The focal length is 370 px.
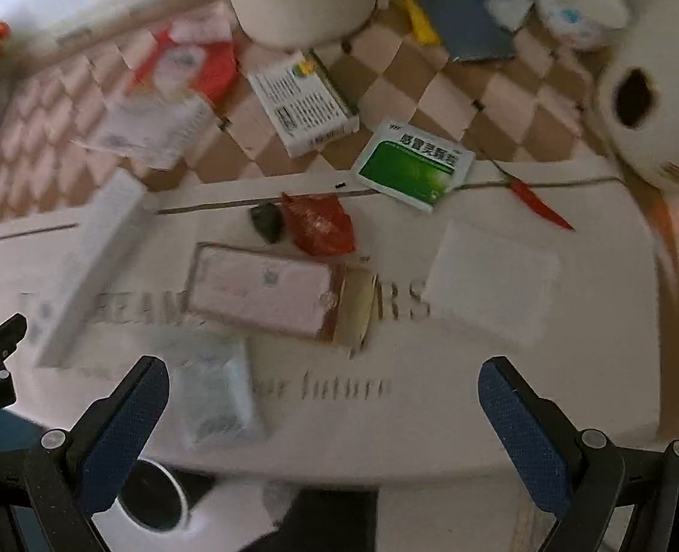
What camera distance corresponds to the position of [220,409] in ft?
0.85

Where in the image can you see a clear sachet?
(219, 397)

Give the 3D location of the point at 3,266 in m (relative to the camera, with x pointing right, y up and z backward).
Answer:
(-0.413, 0.001, -0.318)

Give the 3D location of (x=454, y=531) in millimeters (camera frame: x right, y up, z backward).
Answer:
(287, -633, -726)

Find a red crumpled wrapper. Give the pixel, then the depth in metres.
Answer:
(320, 223), 0.266 metres

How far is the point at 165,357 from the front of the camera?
272mm

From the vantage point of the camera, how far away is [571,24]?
10.41 inches

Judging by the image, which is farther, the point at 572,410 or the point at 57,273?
the point at 57,273

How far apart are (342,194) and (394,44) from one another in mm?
173

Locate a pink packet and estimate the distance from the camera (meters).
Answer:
(266, 293), 0.270 meters

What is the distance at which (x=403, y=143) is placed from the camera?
0.29m

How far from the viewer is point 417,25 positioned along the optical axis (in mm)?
306

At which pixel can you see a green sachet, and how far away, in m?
(414, 163), 0.281 m

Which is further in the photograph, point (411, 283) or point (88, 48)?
point (88, 48)

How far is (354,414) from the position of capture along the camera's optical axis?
0.25 m

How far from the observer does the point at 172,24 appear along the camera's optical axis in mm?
353

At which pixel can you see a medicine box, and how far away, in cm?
(302, 101), 29.6 cm

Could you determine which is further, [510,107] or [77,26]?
[77,26]

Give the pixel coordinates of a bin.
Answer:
(152, 496)

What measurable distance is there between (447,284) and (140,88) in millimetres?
373

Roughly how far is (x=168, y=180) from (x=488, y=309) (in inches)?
11.49

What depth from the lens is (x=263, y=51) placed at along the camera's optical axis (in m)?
0.33

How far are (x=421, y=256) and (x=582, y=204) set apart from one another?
0.15m
